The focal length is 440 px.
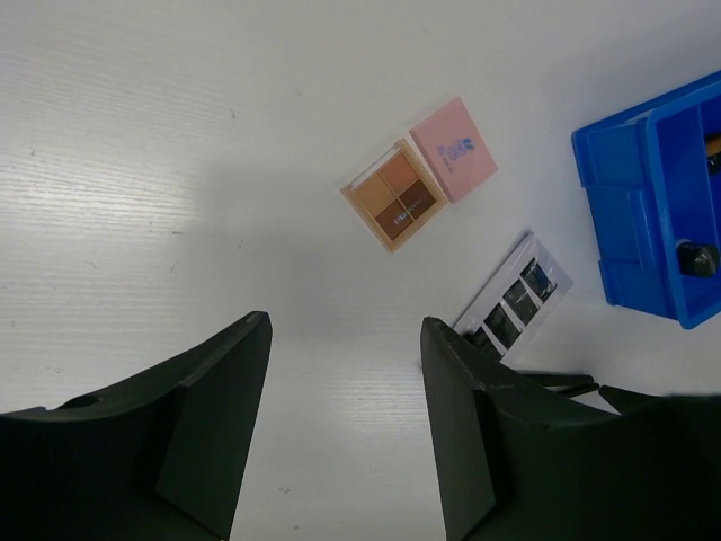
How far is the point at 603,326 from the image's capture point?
47.3 cm

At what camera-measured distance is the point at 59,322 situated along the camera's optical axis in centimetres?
30.7

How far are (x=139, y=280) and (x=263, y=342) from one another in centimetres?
21.6

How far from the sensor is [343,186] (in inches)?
14.06

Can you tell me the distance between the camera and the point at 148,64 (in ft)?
0.99

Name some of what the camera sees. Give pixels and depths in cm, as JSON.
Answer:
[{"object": "tan compact", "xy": [392, 195], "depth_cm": 36.8}, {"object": "pink compact", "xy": [453, 148], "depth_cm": 37.7}]

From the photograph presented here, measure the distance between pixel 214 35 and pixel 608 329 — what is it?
0.47 metres

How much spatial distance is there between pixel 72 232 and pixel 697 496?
0.35 meters

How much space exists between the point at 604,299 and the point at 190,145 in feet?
1.40

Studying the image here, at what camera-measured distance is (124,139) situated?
0.995 feet

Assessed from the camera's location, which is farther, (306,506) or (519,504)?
(306,506)

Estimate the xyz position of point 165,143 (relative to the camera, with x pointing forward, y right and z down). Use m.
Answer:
(0.312, -0.139, -0.093)

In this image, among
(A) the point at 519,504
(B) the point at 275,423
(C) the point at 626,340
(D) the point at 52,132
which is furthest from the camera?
(C) the point at 626,340

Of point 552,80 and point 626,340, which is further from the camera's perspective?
point 626,340

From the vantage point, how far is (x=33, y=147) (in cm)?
28.7

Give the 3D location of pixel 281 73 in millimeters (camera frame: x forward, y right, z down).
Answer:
(330, -59, -150)

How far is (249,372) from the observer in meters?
0.13

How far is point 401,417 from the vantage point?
0.41 m
